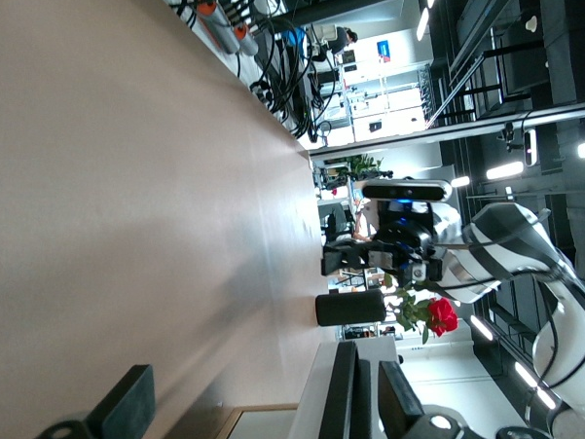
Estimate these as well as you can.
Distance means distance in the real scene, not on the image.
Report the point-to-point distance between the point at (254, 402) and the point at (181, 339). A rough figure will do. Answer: 21 cm
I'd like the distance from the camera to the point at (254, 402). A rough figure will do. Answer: 50 cm
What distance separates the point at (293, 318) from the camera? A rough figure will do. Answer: 81 cm
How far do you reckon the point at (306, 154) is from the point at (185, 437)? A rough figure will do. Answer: 112 cm
